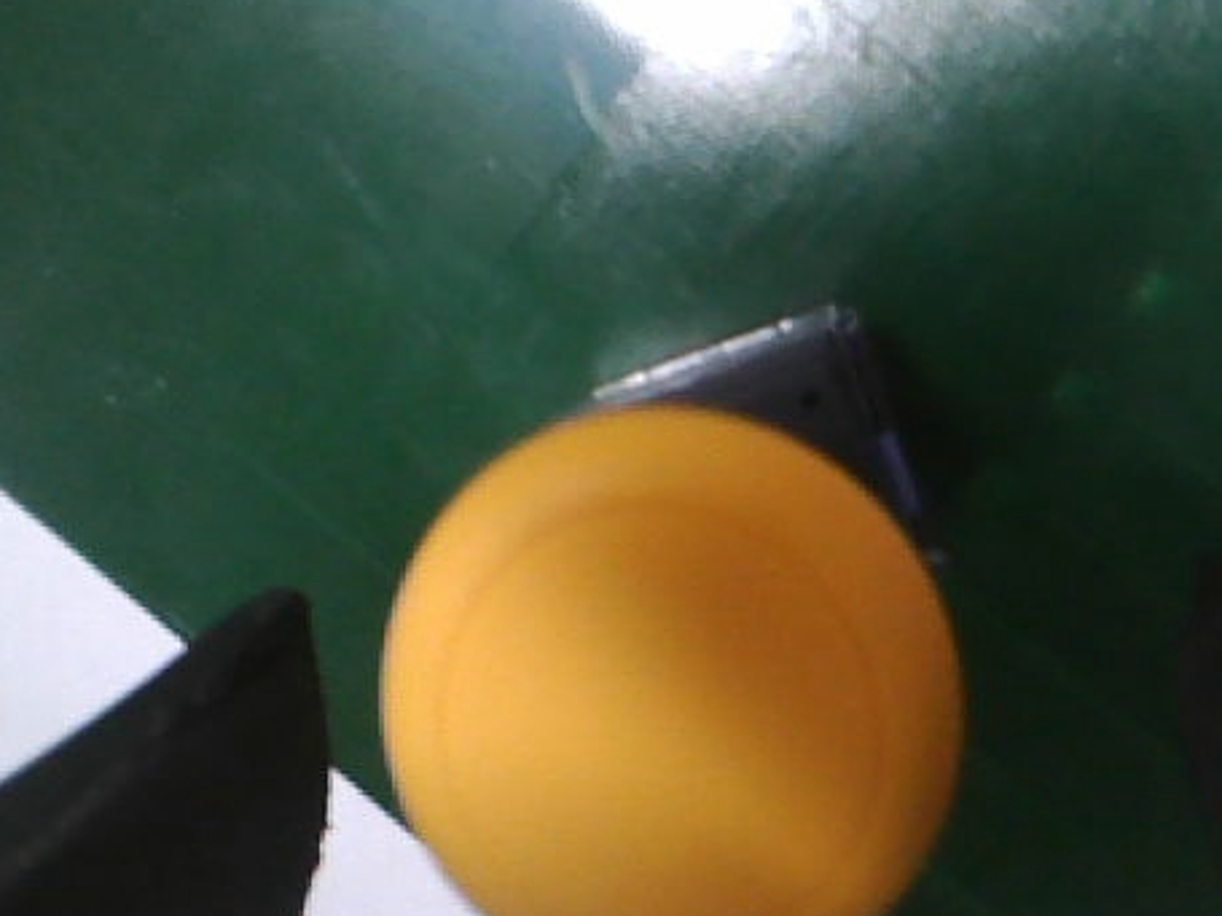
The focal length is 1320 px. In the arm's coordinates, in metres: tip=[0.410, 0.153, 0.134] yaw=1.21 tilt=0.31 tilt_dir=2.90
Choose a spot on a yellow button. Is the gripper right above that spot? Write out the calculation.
Yellow button: pixel (675, 705)
Where the gripper would land: (775, 681)
Offset right in the picture ~ -0.004 m
Offset up in the picture ~ 0.009 m
Picture right, in the arm's axes = (cos(yaw), sin(yaw)) = (cos(1.21), sin(1.21)) = (0.353, 0.936)
Picture up, in the arm's axes = (-sin(yaw), cos(yaw)) = (-0.936, 0.353)
Move = offset right * picture right + offset up * picture up = -0.004 * (0.353, 0.936) + 0.009 * (-0.936, 0.353) = (-0.010, -0.001) m
Goal = tip + move = (0.410, 0.153) + (-0.010, -0.001) = (0.400, 0.152) m
Length of the move = sqrt((-0.010)**2 + (-0.001)**2) = 0.010 m
Lined up (within 0.02 m)? 0.010 < 0.02, so yes
